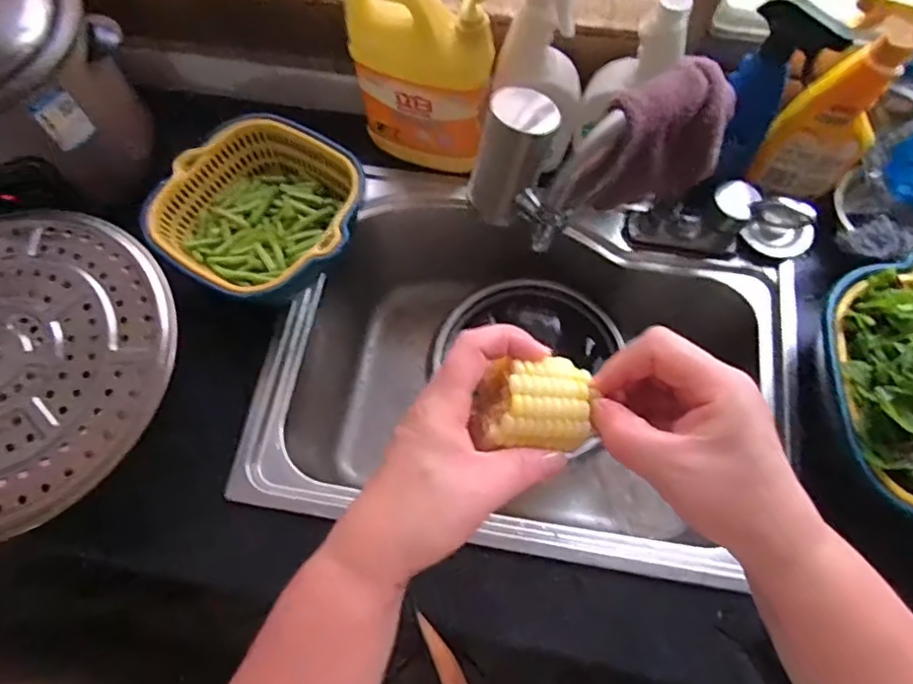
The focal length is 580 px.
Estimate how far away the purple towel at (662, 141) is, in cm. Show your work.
Edges: (684, 56), (683, 194)
Physical span ≈ 11.3 cm
Apparent span = √((684 - 683)² + (194 - 56)²) = 138 px
Depth = focal length · physical span / apparent span = 580 · 11.3 / 138 = 47.5 cm
